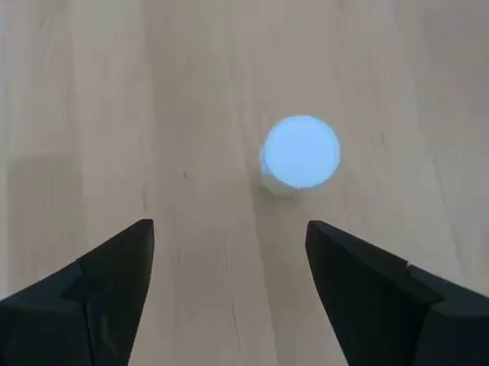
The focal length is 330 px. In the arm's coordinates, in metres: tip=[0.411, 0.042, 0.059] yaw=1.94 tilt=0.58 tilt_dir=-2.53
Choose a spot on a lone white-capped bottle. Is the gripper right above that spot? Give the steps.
Lone white-capped bottle: at (299, 156)
Going straight down, the gripper lands at: (241, 239)
Offset right in the picture ≈ 0.023 m
Offset up in the picture ≈ 0.026 m
Picture right, in the arm's axes = (cos(yaw), sin(yaw)) = (cos(1.94), sin(1.94)) = (-0.361, 0.933)
Picture up, in the arm's axes = (-sin(yaw), cos(yaw)) = (-0.933, -0.361)
Move = offset right * picture right + offset up * picture up = 0.023 * (-0.361, 0.933) + 0.026 * (-0.933, -0.361) = (-0.033, 0.012) m
Goal = tip + move = (0.411, 0.042) + (-0.033, 0.012) = (0.378, 0.054) m
Distance to move = sqrt((-0.033)^2 + 0.012^2) = 0.035 m
Lined up (within 0.02 m)? 0.035 >= 0.02, so no
